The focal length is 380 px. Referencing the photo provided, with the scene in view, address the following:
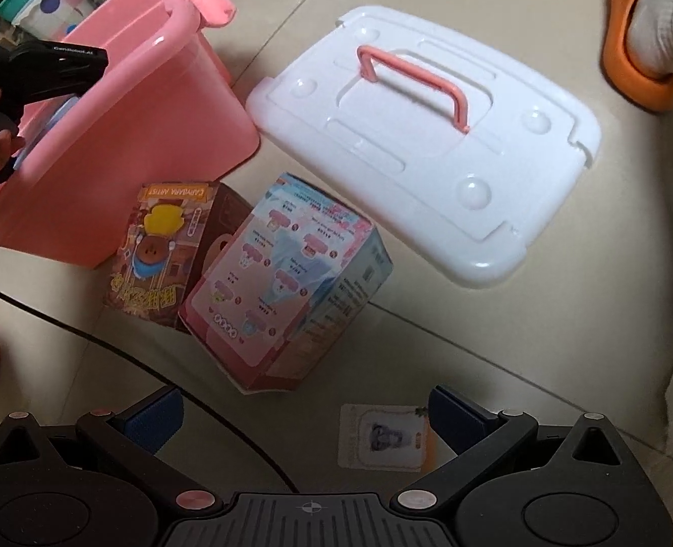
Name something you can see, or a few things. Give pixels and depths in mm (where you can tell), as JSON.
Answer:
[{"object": "black cable", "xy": [122, 353]}, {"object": "small card", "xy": [382, 438], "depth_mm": 232}, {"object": "pink bin", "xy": [138, 134], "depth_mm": 234}, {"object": "brown capybara box", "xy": [164, 250], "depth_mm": 244}]

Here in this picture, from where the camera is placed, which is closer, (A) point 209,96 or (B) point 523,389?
(B) point 523,389

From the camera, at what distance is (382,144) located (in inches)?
11.02

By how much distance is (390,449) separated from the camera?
0.23 m

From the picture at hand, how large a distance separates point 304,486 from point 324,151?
0.25m

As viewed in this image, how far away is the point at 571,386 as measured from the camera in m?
0.21

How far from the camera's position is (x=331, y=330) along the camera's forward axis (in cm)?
24.0

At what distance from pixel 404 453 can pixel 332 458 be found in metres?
0.05

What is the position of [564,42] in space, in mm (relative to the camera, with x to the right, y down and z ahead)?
(236, -238, 279)

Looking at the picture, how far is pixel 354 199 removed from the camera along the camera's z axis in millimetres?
281

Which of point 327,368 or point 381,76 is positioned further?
point 381,76

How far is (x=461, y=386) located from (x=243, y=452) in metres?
0.16

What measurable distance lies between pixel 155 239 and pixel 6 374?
0.39 m

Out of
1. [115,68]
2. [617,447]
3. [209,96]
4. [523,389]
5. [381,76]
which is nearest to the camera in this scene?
[617,447]

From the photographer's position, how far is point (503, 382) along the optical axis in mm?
222

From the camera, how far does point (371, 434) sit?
0.23m

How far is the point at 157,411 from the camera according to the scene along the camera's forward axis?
100 millimetres

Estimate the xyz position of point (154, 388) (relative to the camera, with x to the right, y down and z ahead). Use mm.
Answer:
(-157, 98, 289)
